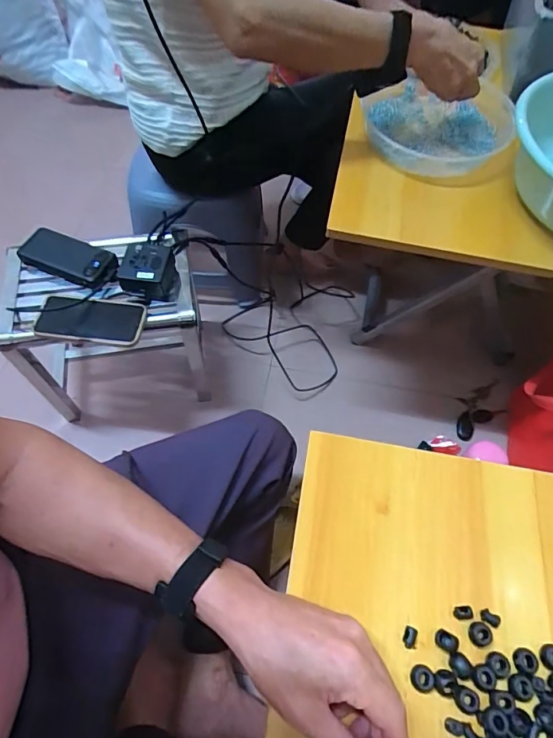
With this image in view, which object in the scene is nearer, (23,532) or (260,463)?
(23,532)

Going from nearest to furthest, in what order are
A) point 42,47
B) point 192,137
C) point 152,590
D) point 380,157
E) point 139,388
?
point 152,590 → point 380,157 → point 192,137 → point 139,388 → point 42,47

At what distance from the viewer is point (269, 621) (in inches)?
12.61

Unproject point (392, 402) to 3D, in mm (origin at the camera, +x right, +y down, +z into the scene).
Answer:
(261, 75, 1005)

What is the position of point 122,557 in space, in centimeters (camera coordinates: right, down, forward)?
(-11.9, 14.6, 34.7)

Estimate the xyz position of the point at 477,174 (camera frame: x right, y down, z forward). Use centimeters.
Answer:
(28.8, -27.9, 64.0)

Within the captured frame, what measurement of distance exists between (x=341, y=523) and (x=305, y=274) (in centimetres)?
85.9

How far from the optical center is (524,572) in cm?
39.0

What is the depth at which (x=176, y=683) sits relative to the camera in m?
0.648

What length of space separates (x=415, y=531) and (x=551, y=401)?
45.8 cm

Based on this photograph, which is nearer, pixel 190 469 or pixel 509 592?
pixel 509 592

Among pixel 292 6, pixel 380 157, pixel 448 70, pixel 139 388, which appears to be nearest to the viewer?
pixel 292 6

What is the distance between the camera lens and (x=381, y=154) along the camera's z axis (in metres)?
0.632

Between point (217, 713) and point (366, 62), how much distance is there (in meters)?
0.913

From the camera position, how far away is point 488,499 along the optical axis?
0.415 meters

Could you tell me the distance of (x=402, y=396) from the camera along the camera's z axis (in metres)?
1.003

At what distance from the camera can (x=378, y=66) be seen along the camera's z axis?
1.923ft

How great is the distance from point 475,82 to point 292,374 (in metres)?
0.611

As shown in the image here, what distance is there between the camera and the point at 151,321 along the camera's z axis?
73.1 cm

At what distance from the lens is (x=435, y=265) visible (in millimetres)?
1053

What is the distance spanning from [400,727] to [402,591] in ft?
0.346

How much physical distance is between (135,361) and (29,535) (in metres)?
0.673
